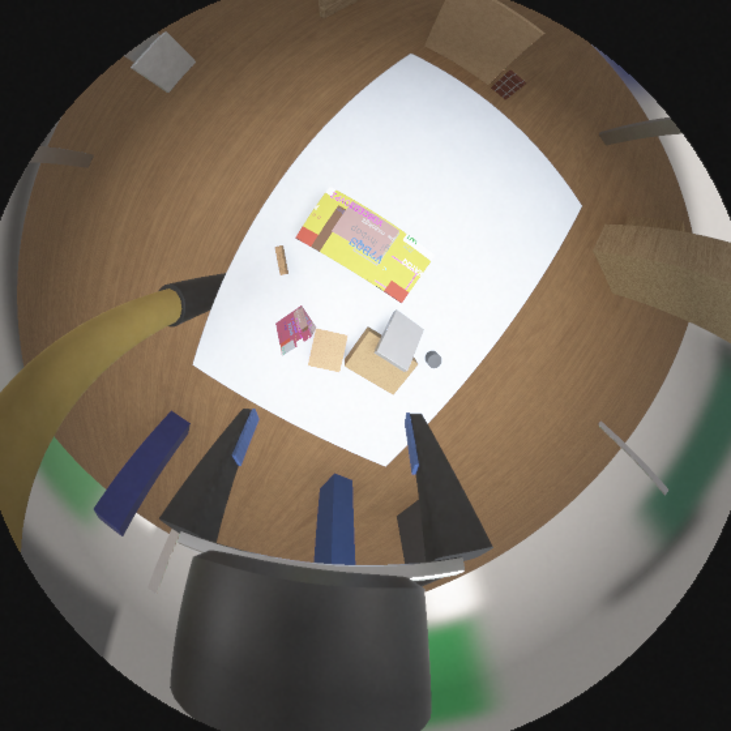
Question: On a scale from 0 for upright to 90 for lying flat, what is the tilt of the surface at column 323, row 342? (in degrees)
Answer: 68 deg

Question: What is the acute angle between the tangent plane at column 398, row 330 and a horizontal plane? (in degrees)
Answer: 37 deg

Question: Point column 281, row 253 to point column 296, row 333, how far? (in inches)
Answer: 5 in

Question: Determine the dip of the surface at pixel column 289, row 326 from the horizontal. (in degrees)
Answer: 52 deg

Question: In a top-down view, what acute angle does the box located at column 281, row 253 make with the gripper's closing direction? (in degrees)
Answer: 81 deg

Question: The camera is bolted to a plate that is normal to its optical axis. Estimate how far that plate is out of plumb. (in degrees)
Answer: 66 deg

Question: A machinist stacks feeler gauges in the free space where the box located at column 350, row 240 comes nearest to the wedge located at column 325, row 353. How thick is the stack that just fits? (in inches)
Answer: 4 in

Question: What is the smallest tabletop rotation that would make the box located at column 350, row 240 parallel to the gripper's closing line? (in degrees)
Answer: 33 deg

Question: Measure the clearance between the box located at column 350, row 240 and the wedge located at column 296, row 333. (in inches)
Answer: 4 in

